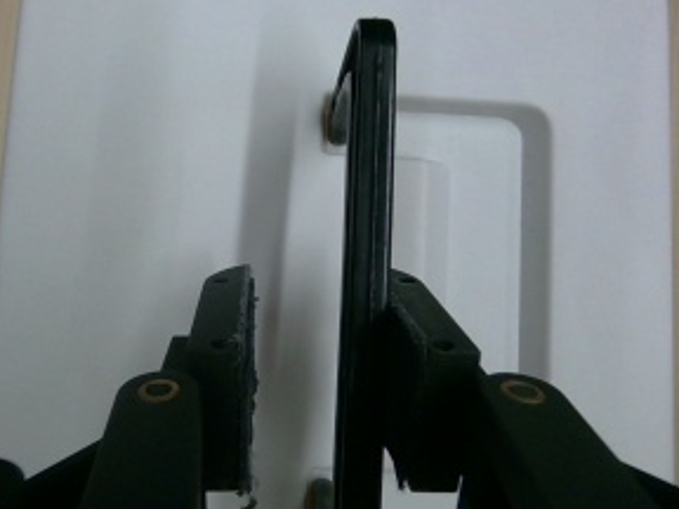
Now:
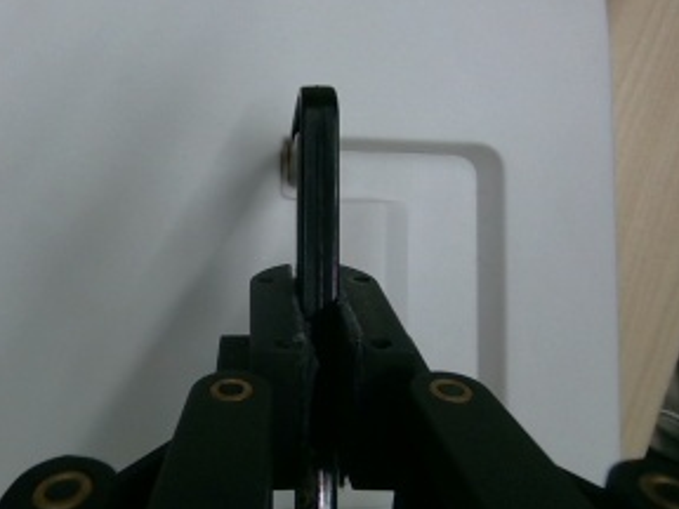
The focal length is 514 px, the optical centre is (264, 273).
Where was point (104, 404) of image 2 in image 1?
out of view
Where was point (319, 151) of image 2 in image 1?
moved
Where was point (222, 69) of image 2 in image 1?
out of view
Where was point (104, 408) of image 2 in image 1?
out of view
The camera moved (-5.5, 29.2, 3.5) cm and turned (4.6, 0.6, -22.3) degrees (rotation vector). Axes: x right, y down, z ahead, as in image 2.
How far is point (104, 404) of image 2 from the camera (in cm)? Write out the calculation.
Same point in image 1: out of view, so can't triangulate
Depth ≈ 12.4 cm
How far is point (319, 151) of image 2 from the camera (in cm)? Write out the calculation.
Same point in image 1: it moved, so can't triangulate
Depth ≈ 8.6 cm
